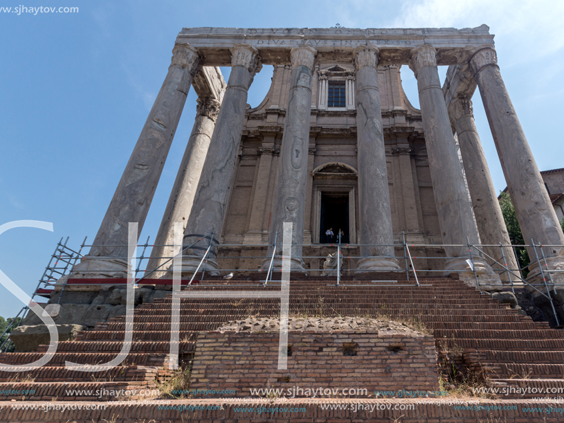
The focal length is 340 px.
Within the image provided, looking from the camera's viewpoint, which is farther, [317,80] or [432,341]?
[317,80]

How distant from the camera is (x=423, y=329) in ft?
18.4

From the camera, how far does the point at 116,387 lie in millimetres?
4362

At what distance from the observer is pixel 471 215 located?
1150cm

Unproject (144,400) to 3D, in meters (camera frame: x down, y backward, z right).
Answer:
(2.25, -4.11, -1.64)

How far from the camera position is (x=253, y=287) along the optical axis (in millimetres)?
8721

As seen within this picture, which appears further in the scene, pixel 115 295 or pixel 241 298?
pixel 115 295

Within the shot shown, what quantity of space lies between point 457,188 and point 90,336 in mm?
11526

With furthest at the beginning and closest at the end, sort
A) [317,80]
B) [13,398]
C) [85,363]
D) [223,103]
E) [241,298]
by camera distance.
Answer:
[317,80] > [223,103] > [241,298] > [85,363] > [13,398]

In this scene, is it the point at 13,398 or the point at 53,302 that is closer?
the point at 13,398

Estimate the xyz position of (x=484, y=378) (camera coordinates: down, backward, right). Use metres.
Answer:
(2.28, -4.54, 2.76)

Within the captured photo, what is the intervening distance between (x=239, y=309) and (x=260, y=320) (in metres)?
1.59

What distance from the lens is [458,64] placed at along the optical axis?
633 inches

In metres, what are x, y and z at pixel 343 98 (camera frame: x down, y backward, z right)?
(-7.78, -23.31, 4.26)

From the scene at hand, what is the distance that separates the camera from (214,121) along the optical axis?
18950mm

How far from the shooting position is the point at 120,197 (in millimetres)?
12110

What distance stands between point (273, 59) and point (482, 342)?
15.3 meters

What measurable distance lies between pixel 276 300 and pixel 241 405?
13.0 feet

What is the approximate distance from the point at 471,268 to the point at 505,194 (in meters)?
22.4

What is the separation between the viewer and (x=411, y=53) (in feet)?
51.9

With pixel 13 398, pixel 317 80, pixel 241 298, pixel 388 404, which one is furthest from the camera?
pixel 317 80

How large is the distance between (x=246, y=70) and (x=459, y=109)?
1114 centimetres

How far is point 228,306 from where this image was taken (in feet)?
24.3
